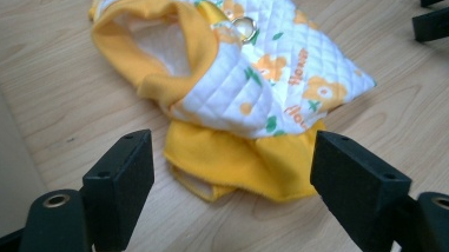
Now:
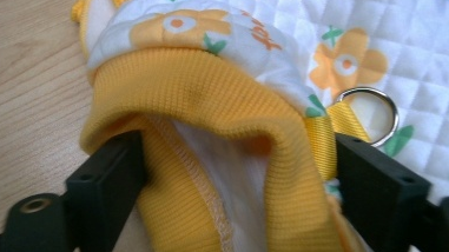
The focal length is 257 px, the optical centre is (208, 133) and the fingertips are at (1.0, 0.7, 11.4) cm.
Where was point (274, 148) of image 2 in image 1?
[180, 10]
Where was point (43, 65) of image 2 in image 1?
[73, 37]
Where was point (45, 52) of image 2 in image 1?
[73, 32]
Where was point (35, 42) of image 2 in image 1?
[68, 29]
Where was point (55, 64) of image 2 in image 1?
[79, 36]
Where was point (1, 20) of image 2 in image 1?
[48, 22]
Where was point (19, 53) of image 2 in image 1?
[60, 34]
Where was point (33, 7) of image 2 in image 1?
[66, 16]
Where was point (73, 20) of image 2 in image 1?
[88, 19]
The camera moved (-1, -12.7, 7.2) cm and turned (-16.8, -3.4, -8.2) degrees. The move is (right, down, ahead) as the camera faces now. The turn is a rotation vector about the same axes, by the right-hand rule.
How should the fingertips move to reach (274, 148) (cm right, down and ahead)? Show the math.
Same point in image 1: (180, 10)
Lens distortion: small
Corrected for the turn = (180, 10) rotated by (16.8, 3.4, 8.2) degrees = (219, -103)
Disparity in y = -103 − 148 = -251 px
Pixels from centre = -103 − 133 = -236 px
Depth = (focal length × move down − pixels from centre × move ahead) ÷ disparity = (257 × (-12.7) − (-236) × 7.2) ÷ (-251) = (-3263.9 − (-1699.2)) ÷ (-251) = -1564.7 ÷ (-251) = 6.2 cm
Right of the camera = (x − centre x) × depth ÷ focal length = (274 − 208) × 6.2 ÷ 257 = 1.6 cm
Down from the camera = (y − centre y) × depth ÷ focal length = (148 − 133) × 6.2 ÷ 257 = 0.4 cm
Offset = (right, down, depth) − fingertips = (1.6, 0.4, 6.2) − (1.0, 0.7, 11.4) = (0.6, -0.3, -5.2) cm
Is that point where the fingertips would close? no
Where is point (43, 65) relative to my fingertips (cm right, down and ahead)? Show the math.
Same point in image 1: (73, 37)
Lens distortion: small
Corrected for the turn = (73, 37) rotated by (16.8, 3.4, 8.2) degrees = (92, -79)
Disparity in y = -79 − 65 = -144 px
Pixels from centre = -79 − 133 = -212 px
Depth = (focal length × move down − pixels from centre × move ahead) ÷ disparity = (257 × (-12.7) − (-212) × 7.2) ÷ (-144) = (-3263.9 − (-1526.4)) ÷ (-144) = -1737.5 ÷ (-144) = 12.1 cm
Right of the camera = (x − centre x) × depth ÷ focal length = (43 − 208) × 12.1 ÷ 257 = -7.8 cm
Down from the camera = (y − centre y) × depth ÷ focal length = (65 − 133) × 12.1 ÷ 257 = -3.2 cm
Offset = (right, down, depth) − fingertips = (-7.8, -3.2, 12.1) − (1.0, 0.7, 11.4) = (-8.8, -3.9, 0.7) cm
Is that point where the fingertips would close? no
